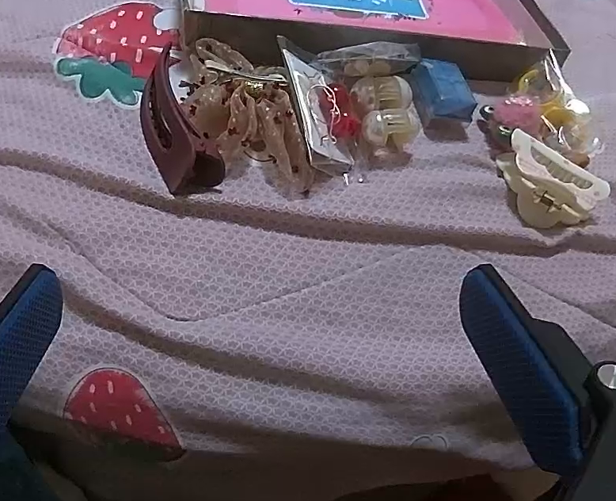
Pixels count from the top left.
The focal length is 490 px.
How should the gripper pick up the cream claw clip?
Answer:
Grip it gently so it doesn't crack
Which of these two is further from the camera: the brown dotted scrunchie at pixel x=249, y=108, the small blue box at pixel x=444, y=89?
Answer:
The small blue box
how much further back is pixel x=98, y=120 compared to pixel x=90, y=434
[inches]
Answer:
About 1.7 inches
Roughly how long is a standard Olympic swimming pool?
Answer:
50 metres
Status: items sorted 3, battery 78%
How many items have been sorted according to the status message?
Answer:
3 items
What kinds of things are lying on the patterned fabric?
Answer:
Hair clips, a scrunchie, small packaged accessories, a blue box and an open tray
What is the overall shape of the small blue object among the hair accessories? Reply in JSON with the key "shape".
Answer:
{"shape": "box-like"}
